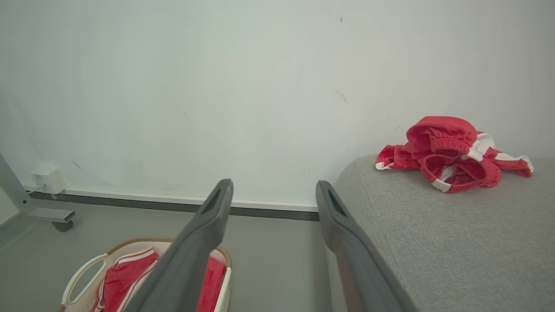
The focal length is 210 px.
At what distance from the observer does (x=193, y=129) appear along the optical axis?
0.629 meters

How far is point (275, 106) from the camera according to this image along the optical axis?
1.864ft

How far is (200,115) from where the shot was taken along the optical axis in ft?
1.980

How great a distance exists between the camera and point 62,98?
62.0cm

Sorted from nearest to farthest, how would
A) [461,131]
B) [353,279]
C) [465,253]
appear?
[353,279] < [465,253] < [461,131]

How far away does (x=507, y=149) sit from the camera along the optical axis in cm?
54.8

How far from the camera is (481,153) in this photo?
269mm

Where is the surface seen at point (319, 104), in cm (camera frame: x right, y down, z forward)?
(11.5, -18.0, 55.2)

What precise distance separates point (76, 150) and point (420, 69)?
3.568ft

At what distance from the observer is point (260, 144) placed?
62.9cm

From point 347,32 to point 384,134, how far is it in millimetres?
275

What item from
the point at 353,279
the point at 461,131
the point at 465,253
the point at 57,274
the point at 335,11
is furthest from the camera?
the point at 57,274

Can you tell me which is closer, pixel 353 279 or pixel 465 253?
pixel 353 279

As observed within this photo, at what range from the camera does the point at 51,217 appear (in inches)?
26.48

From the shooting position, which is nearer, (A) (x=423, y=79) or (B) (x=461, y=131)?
(B) (x=461, y=131)

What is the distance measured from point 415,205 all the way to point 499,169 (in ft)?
0.459

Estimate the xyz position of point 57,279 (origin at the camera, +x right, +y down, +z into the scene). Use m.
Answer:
(-0.624, 0.307, 0.562)

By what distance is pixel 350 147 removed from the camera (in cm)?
60.4

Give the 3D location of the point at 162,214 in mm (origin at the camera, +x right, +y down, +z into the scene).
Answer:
(-431, 158, 793)

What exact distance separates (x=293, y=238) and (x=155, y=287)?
671 millimetres

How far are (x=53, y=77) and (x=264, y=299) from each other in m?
0.882

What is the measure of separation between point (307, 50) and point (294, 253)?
561 mm

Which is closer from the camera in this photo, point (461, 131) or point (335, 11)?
point (461, 131)
